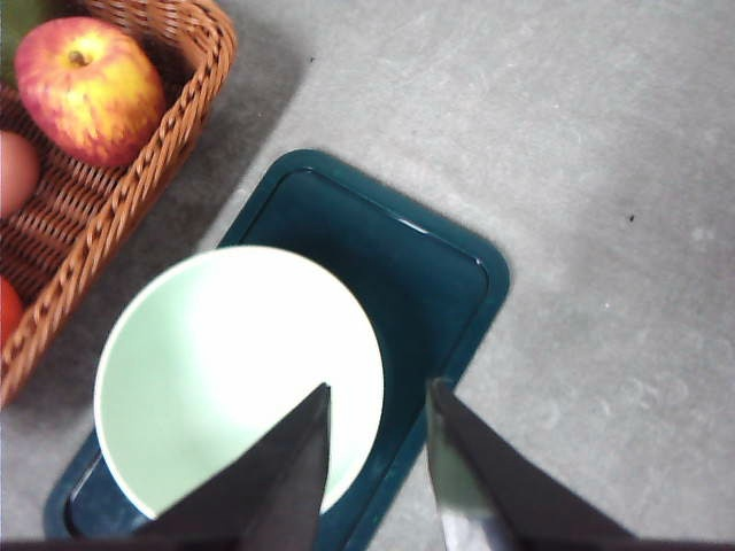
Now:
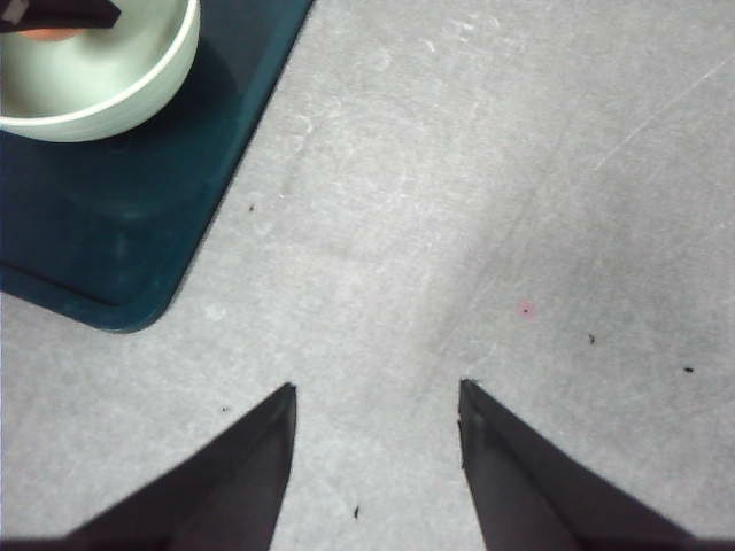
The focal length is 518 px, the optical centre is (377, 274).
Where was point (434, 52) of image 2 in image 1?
[609, 417]
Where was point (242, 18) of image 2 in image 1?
[410, 349]
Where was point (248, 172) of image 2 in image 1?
[393, 528]
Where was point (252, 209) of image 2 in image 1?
out of view
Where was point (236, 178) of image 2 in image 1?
[380, 532]
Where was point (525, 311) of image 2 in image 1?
out of view
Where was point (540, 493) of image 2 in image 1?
on the gripper
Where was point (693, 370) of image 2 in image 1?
out of view
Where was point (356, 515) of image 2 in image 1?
out of view
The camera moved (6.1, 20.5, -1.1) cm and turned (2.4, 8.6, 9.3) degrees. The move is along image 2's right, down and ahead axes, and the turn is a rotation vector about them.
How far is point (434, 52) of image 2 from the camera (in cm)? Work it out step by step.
Match in image 1: (609, 417)
Lens distortion: small
Corrected for the turn = (609, 417) rotated by (-2.4, -8.6, -9.3) degrees = (543, 400)
Shift in y = 400 - 52 = 348 px
Pixels from centre = 400 - 274 = 126 px
Depth = (focal length * move down - pixels from centre * move ahead) / shift = (518 * 20.5 - 126 * (-1.1)) / 348 = (10619 - (-138.6)) / 348 = 10757.6 / 348 = 30.9 cm
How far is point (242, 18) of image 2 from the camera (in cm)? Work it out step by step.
Match in image 1: (410, 349)
Lens distortion: small
Corrected for the turn = (410, 349) rotated by (-2.4, -8.6, -9.3) degrees = (346, 371)
Shift in y = 371 - 18 = 353 px
Pixels from centre = 371 - 274 = 97 px
Depth = (focal length * move down - pixels from centre * move ahead) / shift = (518 * 20.5 - 97 * (-1.1)) / 353 = (10619 - (-106.7)) / 353 = 10725.7 / 353 = 30.4 cm
